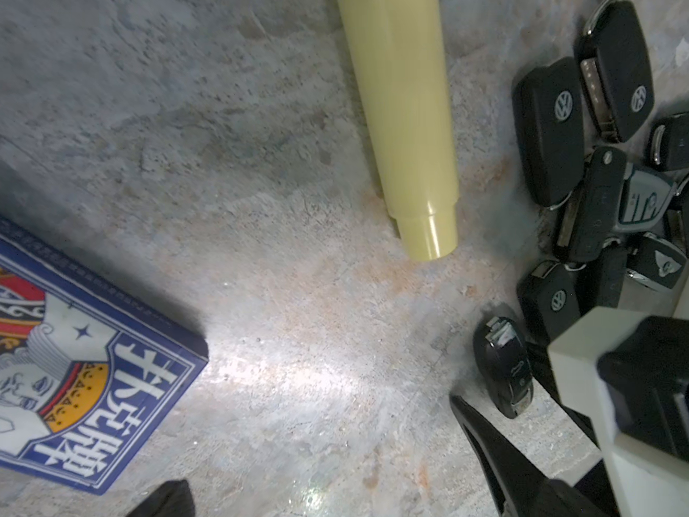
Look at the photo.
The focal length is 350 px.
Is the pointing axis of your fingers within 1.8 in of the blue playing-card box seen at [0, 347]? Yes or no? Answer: no
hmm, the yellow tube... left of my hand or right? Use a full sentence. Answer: From the hand's current position, the yellow tube is to the right.
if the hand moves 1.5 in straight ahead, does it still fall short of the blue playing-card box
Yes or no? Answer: no
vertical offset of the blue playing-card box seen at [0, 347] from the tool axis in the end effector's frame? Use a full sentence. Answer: The TCP, moving up or down in the gripper's own frame to center on the blue playing-card box seen at [0, 347], needs to go 1.3 in up.
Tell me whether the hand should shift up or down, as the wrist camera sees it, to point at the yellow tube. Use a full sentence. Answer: Judging by the wrist camera, the tool tip reaches alignment with the yellow tube by moving up.
